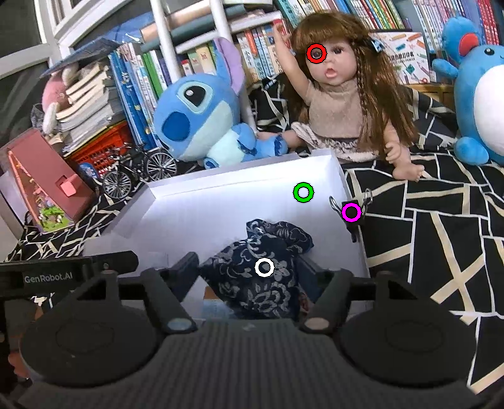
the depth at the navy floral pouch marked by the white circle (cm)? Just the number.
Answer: 15.9
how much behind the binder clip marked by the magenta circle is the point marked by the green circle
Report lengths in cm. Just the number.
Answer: 9.2
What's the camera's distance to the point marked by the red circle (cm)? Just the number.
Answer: 24.5
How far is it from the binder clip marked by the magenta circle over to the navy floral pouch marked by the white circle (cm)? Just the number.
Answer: 8.8
